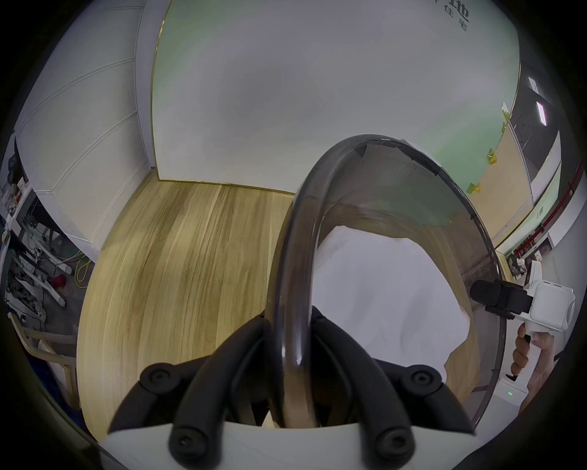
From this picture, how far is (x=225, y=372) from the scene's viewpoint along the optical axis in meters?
0.045

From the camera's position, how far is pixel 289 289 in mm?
75

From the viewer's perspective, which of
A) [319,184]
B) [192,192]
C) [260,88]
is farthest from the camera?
[192,192]

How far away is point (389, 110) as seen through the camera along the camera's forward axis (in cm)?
31.8

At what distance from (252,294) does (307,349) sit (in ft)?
0.825

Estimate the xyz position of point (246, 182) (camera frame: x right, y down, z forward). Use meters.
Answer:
(-0.133, -0.151, 0.469)

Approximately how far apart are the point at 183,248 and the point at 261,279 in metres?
0.174

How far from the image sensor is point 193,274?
0.944 feet

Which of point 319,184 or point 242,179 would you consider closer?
point 319,184

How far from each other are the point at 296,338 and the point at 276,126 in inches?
16.81

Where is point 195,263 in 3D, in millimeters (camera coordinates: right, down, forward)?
(-190, 54, 299)

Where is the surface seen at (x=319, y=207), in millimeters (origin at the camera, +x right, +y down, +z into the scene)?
(15, -16, 98)

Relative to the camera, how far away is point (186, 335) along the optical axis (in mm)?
223

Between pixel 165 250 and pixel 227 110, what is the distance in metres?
0.327

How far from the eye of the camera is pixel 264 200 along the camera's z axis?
44.0 cm

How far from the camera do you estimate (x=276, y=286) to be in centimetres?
7.7

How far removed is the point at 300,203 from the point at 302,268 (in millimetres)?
38

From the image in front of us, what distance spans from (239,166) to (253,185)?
0.222ft

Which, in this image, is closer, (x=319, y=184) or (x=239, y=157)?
(x=319, y=184)

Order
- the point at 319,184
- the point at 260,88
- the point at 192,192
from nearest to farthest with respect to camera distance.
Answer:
the point at 319,184 → the point at 260,88 → the point at 192,192

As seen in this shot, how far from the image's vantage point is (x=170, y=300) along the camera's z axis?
9.69 inches

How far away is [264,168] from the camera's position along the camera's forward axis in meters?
0.449
